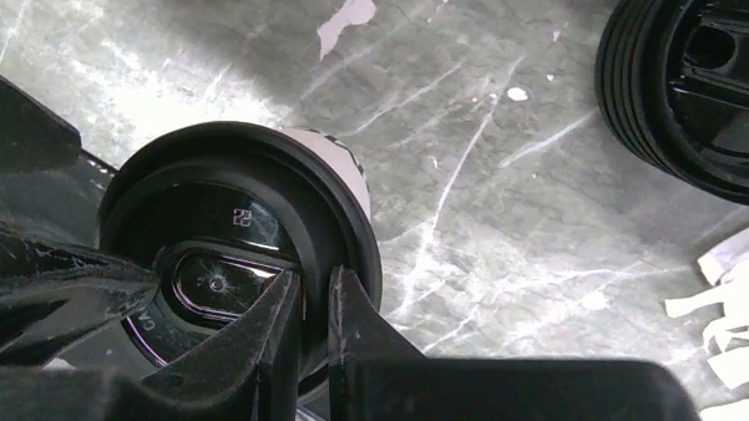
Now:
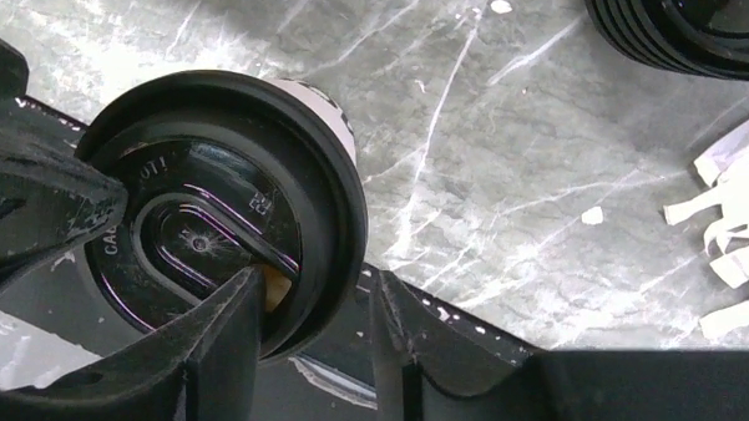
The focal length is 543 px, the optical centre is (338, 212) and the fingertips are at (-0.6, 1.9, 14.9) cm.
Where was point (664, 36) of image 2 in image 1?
[665, 152]
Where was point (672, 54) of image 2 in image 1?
[672, 166]
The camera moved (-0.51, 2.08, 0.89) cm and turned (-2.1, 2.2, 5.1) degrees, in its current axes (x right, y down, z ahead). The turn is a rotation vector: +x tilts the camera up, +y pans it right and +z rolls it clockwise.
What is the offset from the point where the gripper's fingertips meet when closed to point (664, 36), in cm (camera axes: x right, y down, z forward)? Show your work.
In image 1: (665, 152)
Lens distortion: small
With the camera's turn undone = (665, 152) rotated by (2.1, -2.2, -5.1) degrees = (632, 106)
Parallax in y = 106 - 36 = 70 px
Pixels from centre = 106 - 212 = -106 px
Depth = (focal length × move down - pixels from centre × move ahead) / parallax = (543 × 2.08 - (-106) × 0.89) / 70 = (1129.44 - (-94.34)) / 70 = 1223.78 / 70 = 17.5 cm
Right of the camera ≈ 10.7 cm
Down from the camera ≈ -5.7 cm
From the fingertips = (right, down, depth) - fingertips = (10.7, -5.7, 17.5) - (-0.6, 1.9, 14.9) = (11.3, -7.6, 2.6) cm
Between the fingers? no
